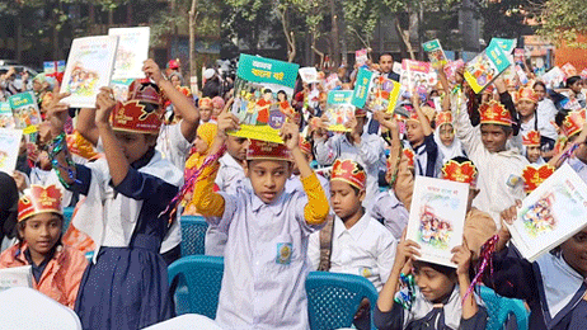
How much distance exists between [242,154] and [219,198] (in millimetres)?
2386

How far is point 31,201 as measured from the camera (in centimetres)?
485

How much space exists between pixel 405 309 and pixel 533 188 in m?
0.72

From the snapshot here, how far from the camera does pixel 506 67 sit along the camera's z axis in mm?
7474

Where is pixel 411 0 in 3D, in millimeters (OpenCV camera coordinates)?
(5114, -7160, 42653)

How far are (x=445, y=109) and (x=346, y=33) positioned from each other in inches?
1583

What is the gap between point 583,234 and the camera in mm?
3573

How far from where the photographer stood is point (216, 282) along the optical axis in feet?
16.3

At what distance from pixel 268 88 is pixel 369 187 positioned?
3.61 metres

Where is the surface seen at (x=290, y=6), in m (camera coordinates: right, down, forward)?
(-0.15, -7.27, 45.13)

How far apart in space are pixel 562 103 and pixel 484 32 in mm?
34958

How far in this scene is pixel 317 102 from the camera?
15952mm

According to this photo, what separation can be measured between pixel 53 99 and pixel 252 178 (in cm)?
95

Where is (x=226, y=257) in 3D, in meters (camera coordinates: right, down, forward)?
(-0.30, 0.42, 4.50)

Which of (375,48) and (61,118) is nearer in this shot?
(61,118)

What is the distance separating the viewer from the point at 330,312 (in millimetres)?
4613

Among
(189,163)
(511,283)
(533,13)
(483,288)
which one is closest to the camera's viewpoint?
(511,283)

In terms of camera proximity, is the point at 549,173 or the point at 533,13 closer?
the point at 549,173

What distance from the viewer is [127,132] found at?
4278mm

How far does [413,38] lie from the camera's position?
4972 centimetres

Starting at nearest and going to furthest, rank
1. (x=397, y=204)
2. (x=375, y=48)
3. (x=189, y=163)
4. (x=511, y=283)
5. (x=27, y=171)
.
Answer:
(x=511, y=283), (x=397, y=204), (x=189, y=163), (x=27, y=171), (x=375, y=48)

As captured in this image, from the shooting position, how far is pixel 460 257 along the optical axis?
3649 millimetres

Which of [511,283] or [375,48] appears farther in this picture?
[375,48]
